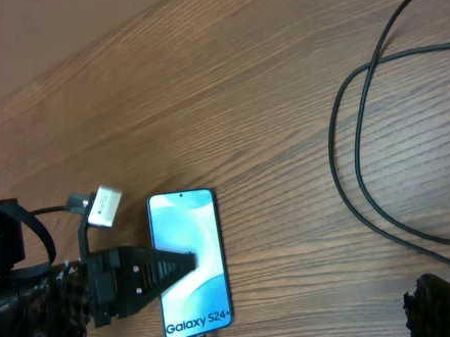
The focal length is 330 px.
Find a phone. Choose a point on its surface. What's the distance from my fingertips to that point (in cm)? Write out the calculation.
Where the fingertips would meet: at (253, 289), depth ≈ 9.5 cm
Phone: at (183, 220), depth ≈ 37.4 cm
Forward = object depth - fingertip depth = 37.4 - 9.5 = 27.9 cm
Right of the fingertips ≈ -8.0 cm
Down from the fingertips ≈ 2.4 cm
Straight-line distance = √(forward² + right² + down²) = √(27.9² + (-8.0)² + 2.4²) = 29.1 cm
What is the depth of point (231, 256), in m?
0.388
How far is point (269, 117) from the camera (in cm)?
38.9
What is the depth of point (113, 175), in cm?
47.9
